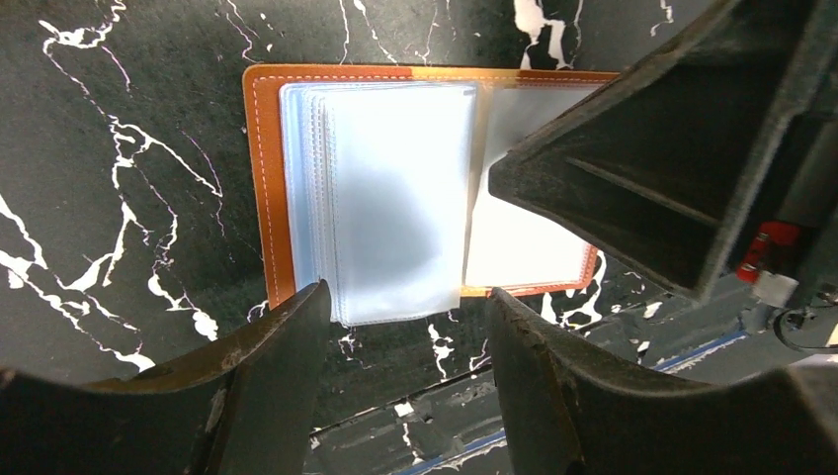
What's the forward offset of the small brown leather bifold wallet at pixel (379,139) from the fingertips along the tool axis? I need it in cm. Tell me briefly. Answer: About 4.4 cm along the axis.
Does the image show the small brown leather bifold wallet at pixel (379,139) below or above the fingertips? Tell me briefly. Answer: The small brown leather bifold wallet at pixel (379,139) appears above the fingertips in the image.
